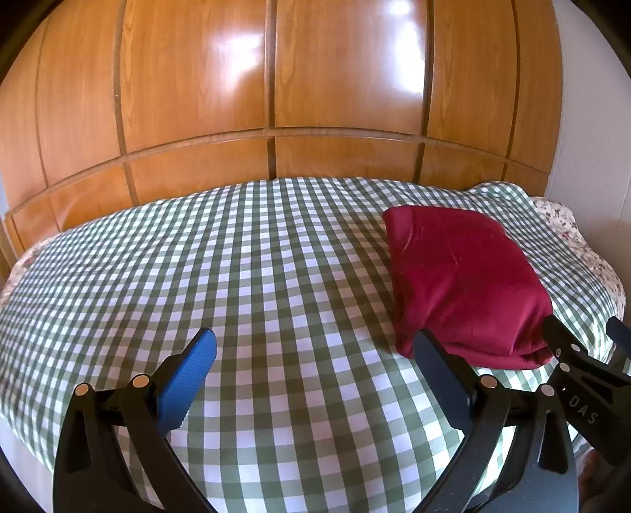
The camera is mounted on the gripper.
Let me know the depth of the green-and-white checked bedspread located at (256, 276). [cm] 29.8 cm
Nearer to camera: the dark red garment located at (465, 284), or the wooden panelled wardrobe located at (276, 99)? the dark red garment
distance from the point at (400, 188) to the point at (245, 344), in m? 0.458 m
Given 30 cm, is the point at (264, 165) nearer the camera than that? no
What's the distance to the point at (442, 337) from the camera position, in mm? 163 mm
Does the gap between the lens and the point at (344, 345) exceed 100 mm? yes
